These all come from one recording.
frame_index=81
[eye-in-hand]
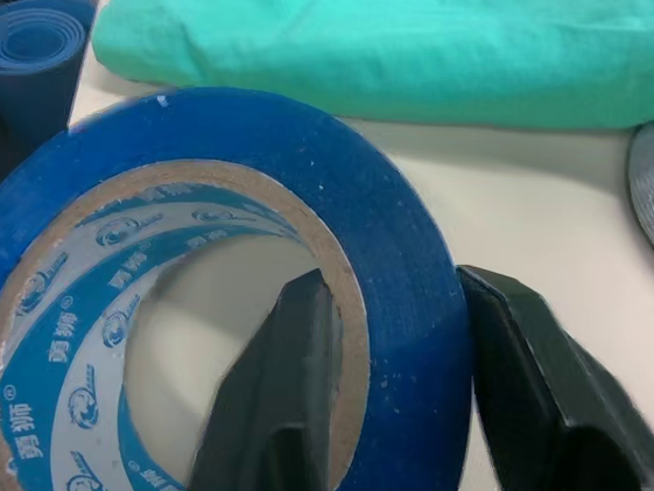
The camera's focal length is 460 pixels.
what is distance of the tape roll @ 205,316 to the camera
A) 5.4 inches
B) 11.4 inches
A)
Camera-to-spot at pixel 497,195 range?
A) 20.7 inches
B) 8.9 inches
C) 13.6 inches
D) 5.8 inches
D)
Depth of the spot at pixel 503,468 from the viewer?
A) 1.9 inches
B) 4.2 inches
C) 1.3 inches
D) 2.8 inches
D)
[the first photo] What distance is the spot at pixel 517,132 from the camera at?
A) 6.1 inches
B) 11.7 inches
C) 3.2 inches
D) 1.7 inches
A)
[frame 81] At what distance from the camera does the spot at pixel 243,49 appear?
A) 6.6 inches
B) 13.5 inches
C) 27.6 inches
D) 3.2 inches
A)
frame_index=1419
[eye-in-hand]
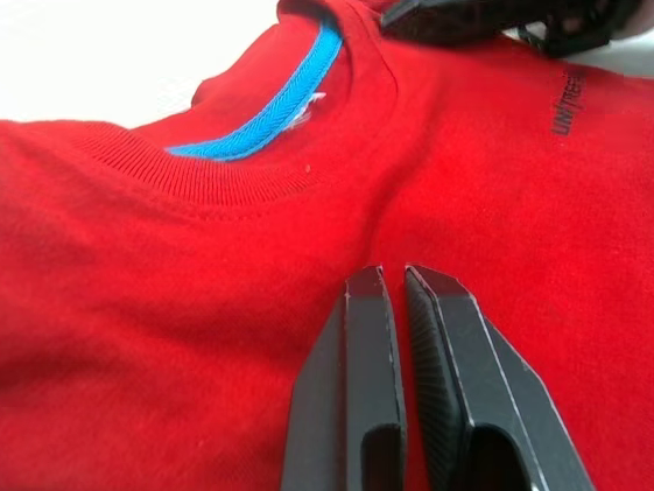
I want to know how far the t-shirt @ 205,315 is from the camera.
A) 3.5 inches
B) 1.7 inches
A)
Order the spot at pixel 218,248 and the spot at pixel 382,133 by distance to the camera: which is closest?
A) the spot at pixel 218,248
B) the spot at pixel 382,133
A)
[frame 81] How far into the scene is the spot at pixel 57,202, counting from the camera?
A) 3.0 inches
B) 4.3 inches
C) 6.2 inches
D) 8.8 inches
B)
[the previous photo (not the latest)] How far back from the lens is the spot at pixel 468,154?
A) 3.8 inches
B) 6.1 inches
B)
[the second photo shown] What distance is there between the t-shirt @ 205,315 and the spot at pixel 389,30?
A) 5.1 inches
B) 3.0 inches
A)
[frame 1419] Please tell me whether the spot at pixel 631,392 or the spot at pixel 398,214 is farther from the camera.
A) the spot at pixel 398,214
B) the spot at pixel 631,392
A)
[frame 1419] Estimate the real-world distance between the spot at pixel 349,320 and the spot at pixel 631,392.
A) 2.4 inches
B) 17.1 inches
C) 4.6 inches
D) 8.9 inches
A)
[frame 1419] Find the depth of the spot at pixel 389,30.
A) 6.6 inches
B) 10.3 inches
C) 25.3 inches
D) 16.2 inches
A)
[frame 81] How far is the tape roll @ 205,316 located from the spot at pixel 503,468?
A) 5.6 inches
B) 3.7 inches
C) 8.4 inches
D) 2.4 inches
B)
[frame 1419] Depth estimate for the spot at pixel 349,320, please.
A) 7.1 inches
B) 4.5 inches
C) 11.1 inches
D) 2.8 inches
D)
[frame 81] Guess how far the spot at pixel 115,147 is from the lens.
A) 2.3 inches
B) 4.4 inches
B)
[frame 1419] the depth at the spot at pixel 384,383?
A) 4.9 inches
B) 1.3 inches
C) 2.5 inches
C)
